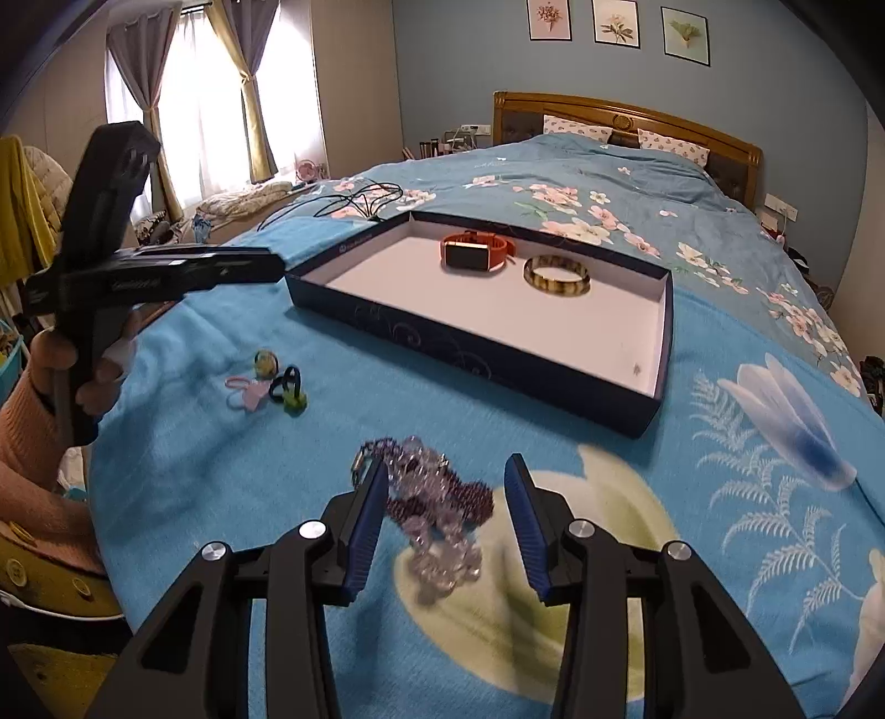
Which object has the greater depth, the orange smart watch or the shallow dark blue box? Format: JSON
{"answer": "orange smart watch"}
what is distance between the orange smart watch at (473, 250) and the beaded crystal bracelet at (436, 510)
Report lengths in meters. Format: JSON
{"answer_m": 0.231}
